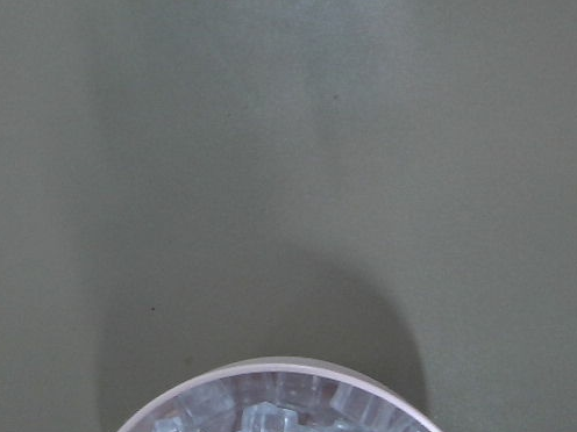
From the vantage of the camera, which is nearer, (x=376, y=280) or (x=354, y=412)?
(x=354, y=412)

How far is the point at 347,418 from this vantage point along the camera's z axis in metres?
0.271

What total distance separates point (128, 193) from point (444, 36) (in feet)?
0.695

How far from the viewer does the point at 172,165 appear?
1.087 ft

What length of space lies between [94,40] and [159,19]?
0.043 meters

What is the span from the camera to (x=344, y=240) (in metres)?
0.324

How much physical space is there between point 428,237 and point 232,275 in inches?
4.76

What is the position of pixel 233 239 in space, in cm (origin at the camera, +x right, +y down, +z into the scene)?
(-3.4, 1.5, 33.0)

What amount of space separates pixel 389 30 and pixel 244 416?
231 mm

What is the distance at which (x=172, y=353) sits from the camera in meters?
0.336

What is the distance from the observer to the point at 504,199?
1.034 feet

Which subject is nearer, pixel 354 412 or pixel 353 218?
pixel 354 412

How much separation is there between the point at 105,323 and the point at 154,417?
0.105 meters

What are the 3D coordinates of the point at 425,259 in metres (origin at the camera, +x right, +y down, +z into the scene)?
(0.081, 0.026, 0.321)

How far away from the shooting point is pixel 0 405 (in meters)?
0.348

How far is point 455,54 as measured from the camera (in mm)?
314

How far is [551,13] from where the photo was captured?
0.309 meters

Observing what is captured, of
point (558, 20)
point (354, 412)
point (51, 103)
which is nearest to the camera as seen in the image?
point (354, 412)

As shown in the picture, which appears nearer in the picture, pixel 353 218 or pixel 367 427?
pixel 367 427

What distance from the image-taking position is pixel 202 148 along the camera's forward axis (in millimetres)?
329

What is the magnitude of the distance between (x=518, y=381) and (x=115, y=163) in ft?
0.909

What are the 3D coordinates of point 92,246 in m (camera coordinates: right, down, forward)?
(-0.123, 0.019, 0.338)

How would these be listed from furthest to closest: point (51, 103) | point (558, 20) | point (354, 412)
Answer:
point (51, 103)
point (558, 20)
point (354, 412)
